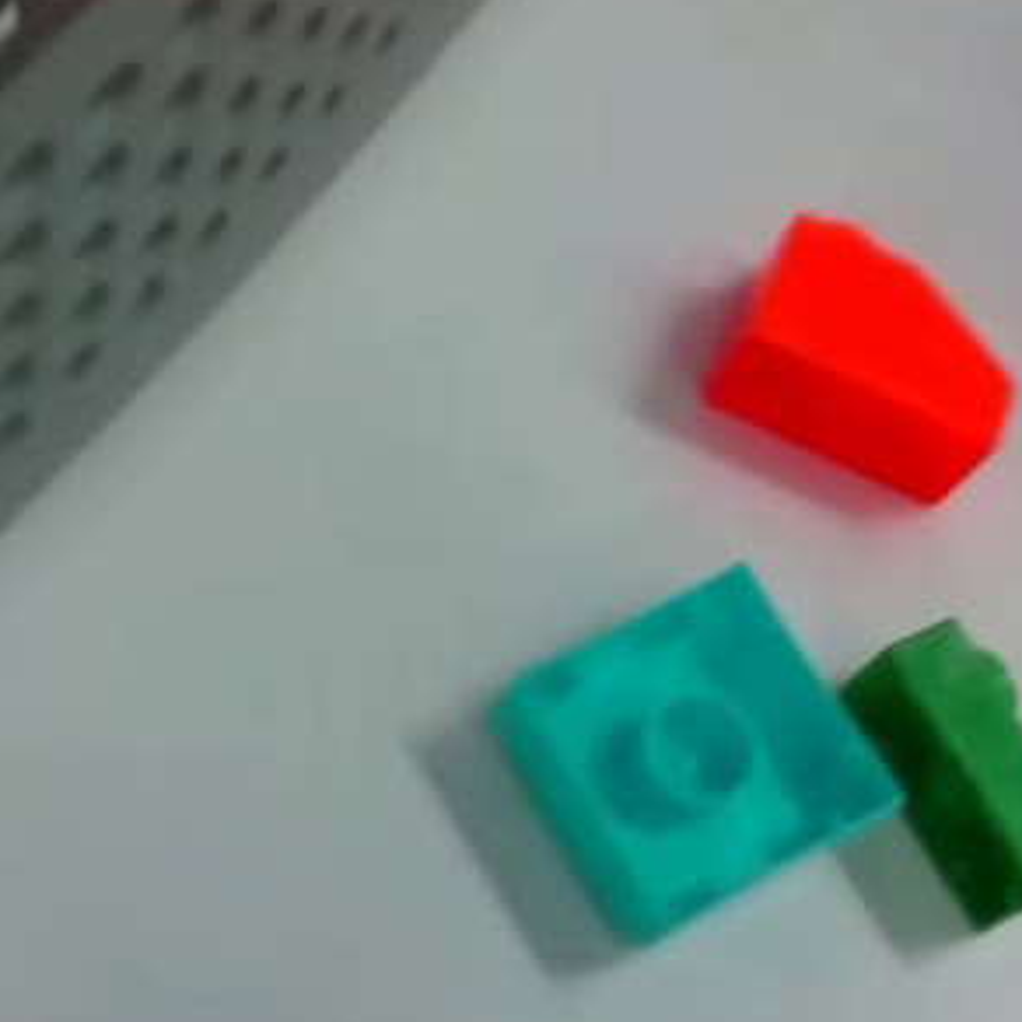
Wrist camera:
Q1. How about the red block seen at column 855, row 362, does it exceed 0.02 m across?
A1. yes

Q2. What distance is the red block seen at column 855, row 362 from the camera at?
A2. ~0.248 m

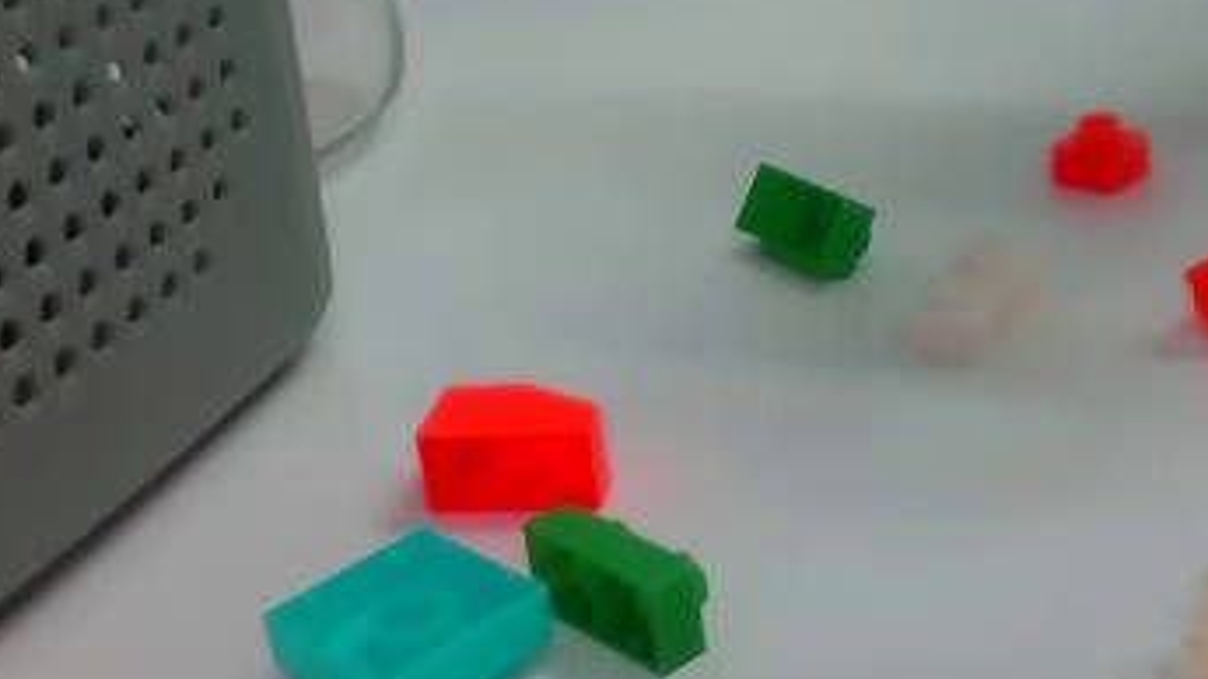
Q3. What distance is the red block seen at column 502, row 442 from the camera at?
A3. ~0.370 m

